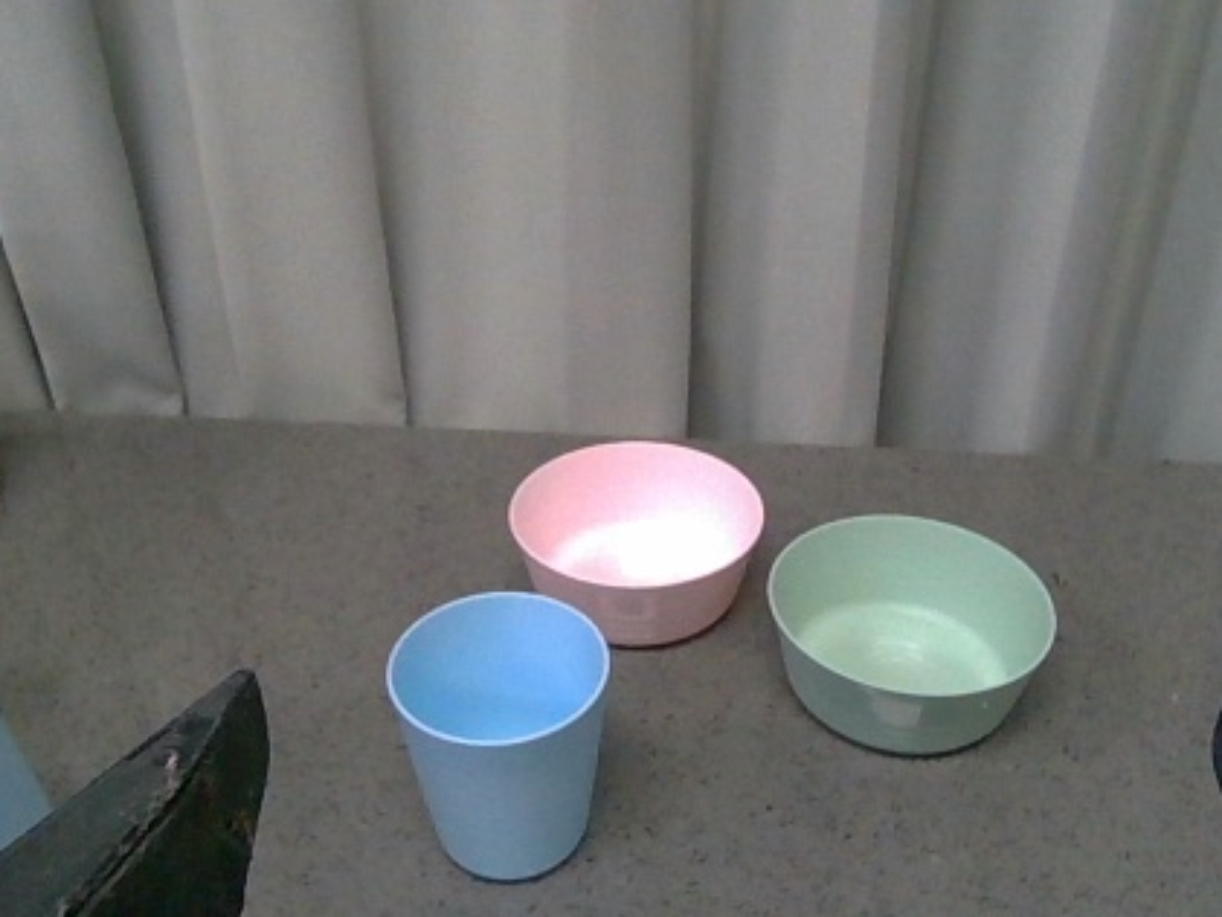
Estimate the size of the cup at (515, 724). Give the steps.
Real size ≈ 10.1 cm
Edge pixels: (472, 595), (560, 859)
Size in pixels = sqrt((560 - 472)^2 + (859 - 595)^2) = 278 px
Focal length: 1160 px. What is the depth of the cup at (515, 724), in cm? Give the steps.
Depth = focal length * real size / size in pixels = 1160 * 10.1 / 278 = 42.1 cm
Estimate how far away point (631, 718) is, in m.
0.49
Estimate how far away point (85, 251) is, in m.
0.66
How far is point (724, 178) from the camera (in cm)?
64.3
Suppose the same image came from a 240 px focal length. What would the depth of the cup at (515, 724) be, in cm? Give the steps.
Depth = focal length * real size / size in pixels = 240 * 10.1 / 278 = 8.7 cm
